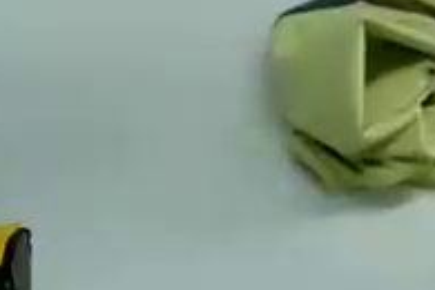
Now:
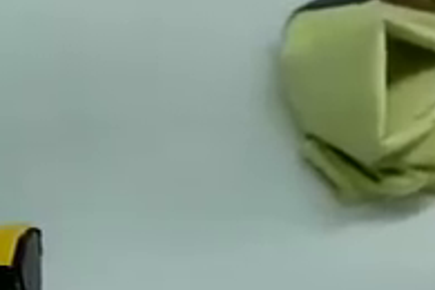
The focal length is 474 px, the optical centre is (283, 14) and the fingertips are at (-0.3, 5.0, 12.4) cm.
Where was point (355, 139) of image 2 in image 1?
[337, 133]
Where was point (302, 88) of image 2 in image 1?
[289, 87]
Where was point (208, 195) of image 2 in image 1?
[197, 189]
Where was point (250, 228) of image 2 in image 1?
[238, 220]
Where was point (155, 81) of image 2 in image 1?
[148, 83]
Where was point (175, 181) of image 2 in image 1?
[165, 177]
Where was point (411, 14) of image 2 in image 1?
[394, 15]
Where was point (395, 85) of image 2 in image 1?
[375, 81]
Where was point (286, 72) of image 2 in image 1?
[275, 72]
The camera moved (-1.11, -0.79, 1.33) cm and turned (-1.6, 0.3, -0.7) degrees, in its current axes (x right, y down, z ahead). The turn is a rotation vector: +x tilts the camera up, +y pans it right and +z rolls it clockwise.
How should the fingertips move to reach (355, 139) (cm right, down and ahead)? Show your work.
Match in image 1: (337, 133)
Lens distortion: small
With the camera's turn undone = (337, 133) rotated by (1.6, -0.3, 0.7) degrees = (333, 120)
Parallax in x = 333 − 355 = -22 px
Pixels from centre = 333 − 283 = 50 px
Depth = (focal length × move right − pixels from centre × move ahead) / parallax = (474 × (-1.11) − 50 × 1.33) / (-22) = (-526.14 − 66.5) / (-22) = -592.64 / (-22) = 26.9 cm
Right of the camera ≈ 4.3 cm
Down from the camera ≈ 7.3 cm
Offset = (right, down, depth) − fingertips = (4.3, 7.3, 26.9) − (-0.3, 5.0, 12.4) = (4.6, 2.3, 14.5) cm
If I closed now, would that point be between the fingertips? no
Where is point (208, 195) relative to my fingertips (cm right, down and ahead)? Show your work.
Match in image 1: (197, 189)
Lens distortion: large, but it has little effect on this depth
With the camera's turn undone = (197, 189) rotated by (1.6, -0.3, 0.7) degrees = (193, 173)
Parallax in y = 173 − 195 = -22 px
Pixels from centre = 173 − 14 = 159 px
Depth = (focal length × move down − pixels from centre × move ahead) / parallax = (474 × (-0.79) − 159 × 1.33) / (-22) = (-374.46 − 211.47) / (-22) = -585.93 / (-22) = 26.6 cm
Right of the camera ≈ -4.4 cm
Down from the camera ≈ 10.8 cm
Offset = (right, down, depth) − fingertips = (-4.4, 10.8, 26.6) − (-0.3, 5.0, 12.4) = (-4.1, 5.8, 14.2) cm
If I closed now, would that point be between the fingertips? no
